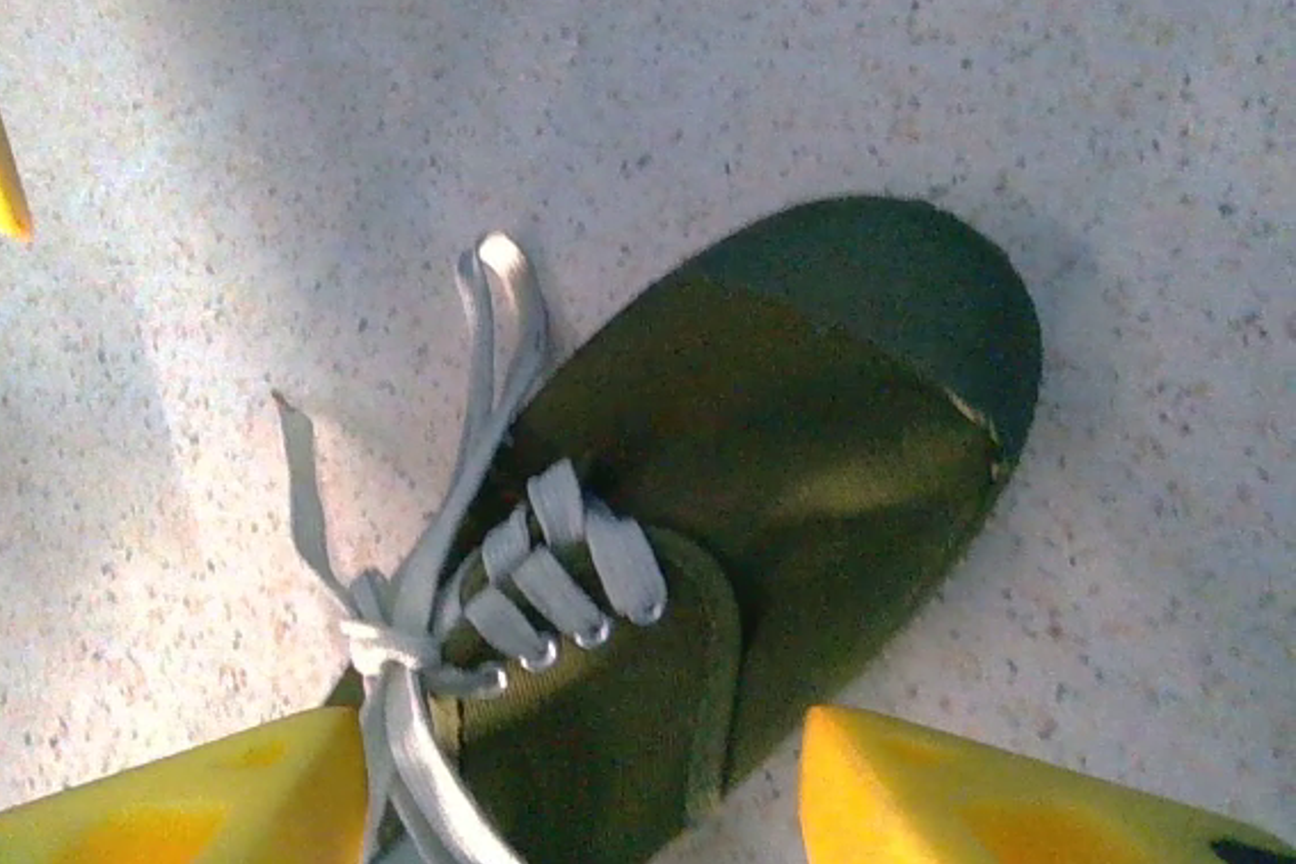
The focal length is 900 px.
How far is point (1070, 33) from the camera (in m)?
0.231
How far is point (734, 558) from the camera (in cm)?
18.1
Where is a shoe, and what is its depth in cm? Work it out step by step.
Position in the image: (734, 492)
Opposite edges: (344, 619), (962, 550)
Size in pixels = sqrt((962 - 344)**2 + (619 - 550)**2) = 622 px
Actual size ~ 12.3 cm
Distance = focal length * actual size / size in pixels = 900 * 12.3 / 622 = 17.8 cm
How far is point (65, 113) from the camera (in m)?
0.409
